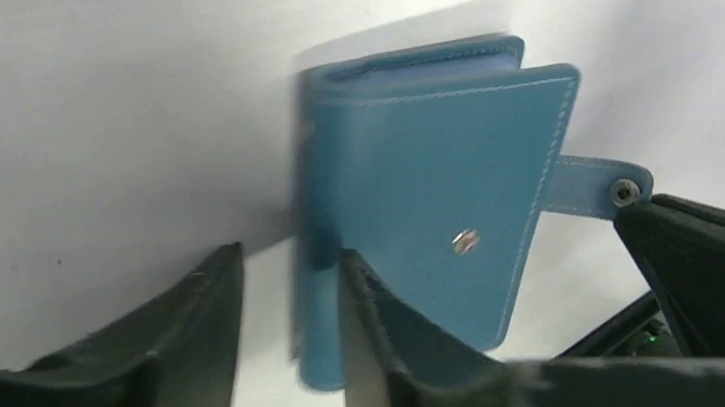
fingertips to the wallet at (436, 170) along approach axis - 0.020 m
required lateral move for the wallet at (436, 170) - right
